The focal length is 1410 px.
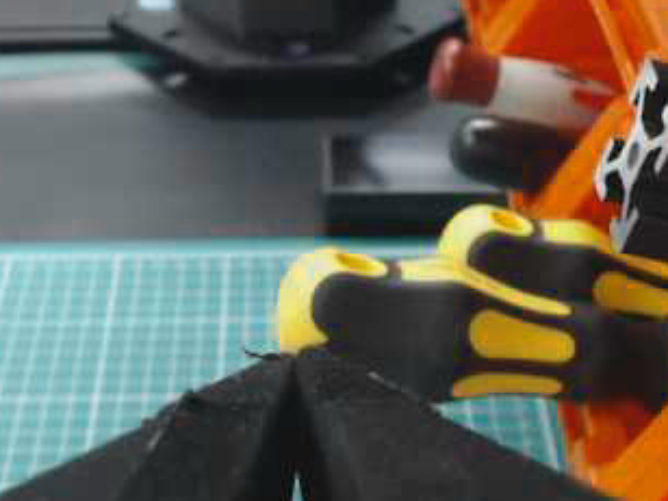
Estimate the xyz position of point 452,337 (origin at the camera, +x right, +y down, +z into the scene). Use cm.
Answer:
(2.5, 1.8, 29.5)

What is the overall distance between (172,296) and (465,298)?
0.300 metres

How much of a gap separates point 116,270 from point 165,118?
123 millimetres

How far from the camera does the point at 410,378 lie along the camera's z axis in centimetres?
29.9

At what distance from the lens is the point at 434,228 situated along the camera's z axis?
620 mm

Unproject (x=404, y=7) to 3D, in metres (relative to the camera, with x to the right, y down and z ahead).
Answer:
(0.036, -0.126, 0.746)

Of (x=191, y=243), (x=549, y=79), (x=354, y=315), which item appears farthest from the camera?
(x=191, y=243)

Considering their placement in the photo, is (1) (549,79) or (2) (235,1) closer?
(1) (549,79)

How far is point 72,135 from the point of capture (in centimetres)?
67.8

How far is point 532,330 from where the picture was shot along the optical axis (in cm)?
30.2

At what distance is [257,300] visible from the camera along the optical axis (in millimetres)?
580

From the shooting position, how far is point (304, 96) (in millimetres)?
711

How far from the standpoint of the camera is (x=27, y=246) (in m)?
0.607

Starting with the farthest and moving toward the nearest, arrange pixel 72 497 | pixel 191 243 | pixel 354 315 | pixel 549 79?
pixel 191 243
pixel 549 79
pixel 354 315
pixel 72 497

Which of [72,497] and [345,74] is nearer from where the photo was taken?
[72,497]

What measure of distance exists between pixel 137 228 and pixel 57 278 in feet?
0.156

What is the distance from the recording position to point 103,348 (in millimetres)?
553

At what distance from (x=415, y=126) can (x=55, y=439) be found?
262 millimetres

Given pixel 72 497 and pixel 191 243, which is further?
pixel 191 243

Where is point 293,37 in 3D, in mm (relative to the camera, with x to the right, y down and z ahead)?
(-20, -106, 714)

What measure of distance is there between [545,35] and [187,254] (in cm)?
22.2

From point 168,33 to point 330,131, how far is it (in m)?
0.107

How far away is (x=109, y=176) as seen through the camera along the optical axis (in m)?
0.651
